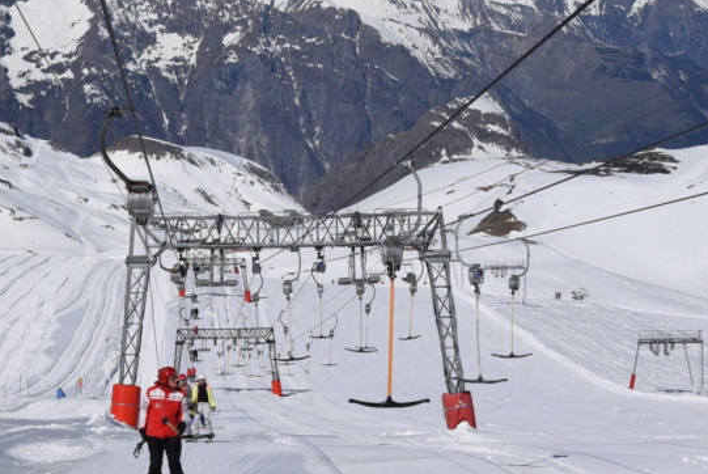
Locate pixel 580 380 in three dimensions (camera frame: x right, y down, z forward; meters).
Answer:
(12.24, 7.75, 66.88)

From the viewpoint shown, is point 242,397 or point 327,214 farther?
point 242,397

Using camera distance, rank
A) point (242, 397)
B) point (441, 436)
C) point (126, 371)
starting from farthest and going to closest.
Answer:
point (242, 397) → point (126, 371) → point (441, 436)

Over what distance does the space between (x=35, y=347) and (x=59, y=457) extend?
52585mm

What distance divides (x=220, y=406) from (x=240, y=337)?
9540 mm

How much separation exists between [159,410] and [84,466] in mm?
5706

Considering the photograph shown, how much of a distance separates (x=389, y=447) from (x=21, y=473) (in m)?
8.30

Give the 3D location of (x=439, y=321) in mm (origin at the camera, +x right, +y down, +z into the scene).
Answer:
(2484, 2473, 35921)

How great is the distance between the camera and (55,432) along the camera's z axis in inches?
1004

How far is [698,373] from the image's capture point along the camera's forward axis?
255ft

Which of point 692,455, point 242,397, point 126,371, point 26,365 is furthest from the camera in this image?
point 26,365

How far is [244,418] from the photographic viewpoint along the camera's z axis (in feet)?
141

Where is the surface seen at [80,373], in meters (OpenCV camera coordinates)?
(-15.10, 7.56, 66.64)

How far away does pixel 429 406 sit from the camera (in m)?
48.8

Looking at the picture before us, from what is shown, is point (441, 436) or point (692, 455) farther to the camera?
point (441, 436)

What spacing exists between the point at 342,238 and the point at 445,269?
3.10 m

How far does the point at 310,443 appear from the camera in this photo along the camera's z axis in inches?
998

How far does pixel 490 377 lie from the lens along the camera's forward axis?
66238 millimetres

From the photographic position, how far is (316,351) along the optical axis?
7480cm

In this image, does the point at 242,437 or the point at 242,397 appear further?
the point at 242,397

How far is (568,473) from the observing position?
19.7 meters

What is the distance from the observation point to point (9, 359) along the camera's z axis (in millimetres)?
67707

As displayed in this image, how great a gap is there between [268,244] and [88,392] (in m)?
28.7
